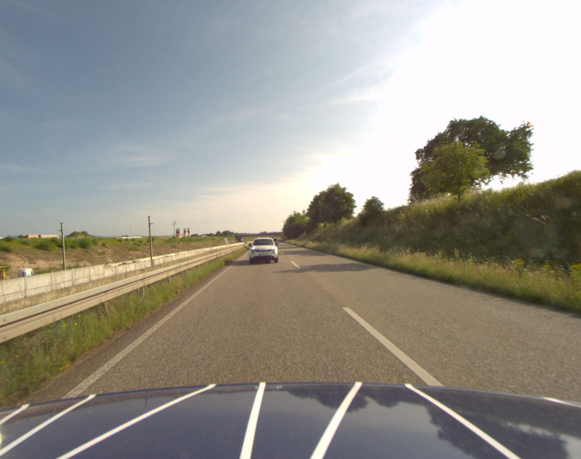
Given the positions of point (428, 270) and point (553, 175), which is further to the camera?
point (553, 175)

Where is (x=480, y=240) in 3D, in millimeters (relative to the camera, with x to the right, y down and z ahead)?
(8595, 521, 13971)

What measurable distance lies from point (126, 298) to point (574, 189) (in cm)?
1687

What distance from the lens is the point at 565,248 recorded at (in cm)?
1002

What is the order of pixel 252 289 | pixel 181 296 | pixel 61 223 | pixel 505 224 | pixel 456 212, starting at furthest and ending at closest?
pixel 61 223, pixel 456 212, pixel 505 224, pixel 252 289, pixel 181 296

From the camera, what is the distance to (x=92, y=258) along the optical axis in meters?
61.2

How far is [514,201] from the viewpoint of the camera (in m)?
15.1

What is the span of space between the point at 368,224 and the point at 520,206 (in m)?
18.6

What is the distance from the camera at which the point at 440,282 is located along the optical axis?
9616 millimetres

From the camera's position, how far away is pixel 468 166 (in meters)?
18.0

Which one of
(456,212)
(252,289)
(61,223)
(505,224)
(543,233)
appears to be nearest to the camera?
(252,289)

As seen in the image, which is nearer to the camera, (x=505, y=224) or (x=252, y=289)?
(x=252, y=289)

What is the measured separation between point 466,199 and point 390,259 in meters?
8.04

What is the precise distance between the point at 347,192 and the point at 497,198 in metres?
30.9

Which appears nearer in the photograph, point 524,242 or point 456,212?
point 524,242

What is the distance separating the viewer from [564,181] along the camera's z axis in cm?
1361

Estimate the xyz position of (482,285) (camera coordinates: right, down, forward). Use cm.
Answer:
(505, 152, 809)

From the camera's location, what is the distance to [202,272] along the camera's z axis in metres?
11.8

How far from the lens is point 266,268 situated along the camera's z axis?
48.0ft

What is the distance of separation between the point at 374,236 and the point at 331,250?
465 cm

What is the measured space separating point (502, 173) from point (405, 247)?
2508cm

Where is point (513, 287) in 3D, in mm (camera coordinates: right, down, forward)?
(5195, 1398, 7227)

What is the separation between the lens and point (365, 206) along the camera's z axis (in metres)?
33.5
